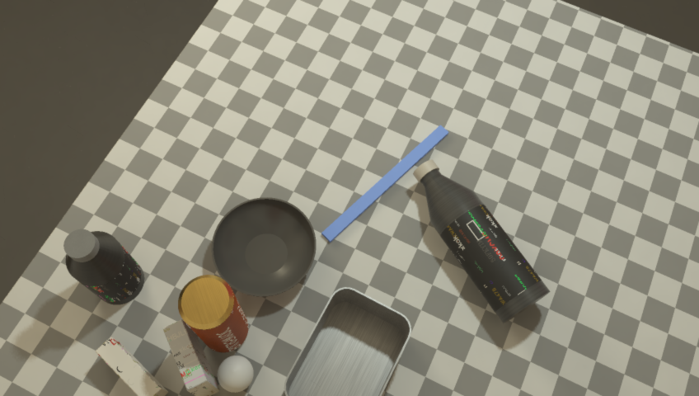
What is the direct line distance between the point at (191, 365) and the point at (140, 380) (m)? roughly 0.081 m
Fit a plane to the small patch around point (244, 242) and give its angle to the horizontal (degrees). roughly 26°
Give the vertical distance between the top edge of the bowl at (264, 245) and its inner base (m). roughly 0.030 m
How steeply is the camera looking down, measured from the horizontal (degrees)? roughly 67°
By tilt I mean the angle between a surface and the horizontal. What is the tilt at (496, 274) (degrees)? roughly 30°
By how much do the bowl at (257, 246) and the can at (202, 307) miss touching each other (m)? roughly 0.013 m
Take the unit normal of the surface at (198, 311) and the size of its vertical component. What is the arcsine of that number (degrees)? roughly 90°
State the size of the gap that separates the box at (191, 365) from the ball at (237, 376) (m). roughly 0.004 m
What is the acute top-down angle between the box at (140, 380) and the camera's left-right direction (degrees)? roughly 42°
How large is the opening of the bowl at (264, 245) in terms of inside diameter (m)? roughly 0.116 m
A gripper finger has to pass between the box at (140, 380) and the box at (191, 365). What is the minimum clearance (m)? roughly 0.030 m
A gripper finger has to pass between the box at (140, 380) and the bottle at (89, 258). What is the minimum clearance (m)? roughly 0.043 m
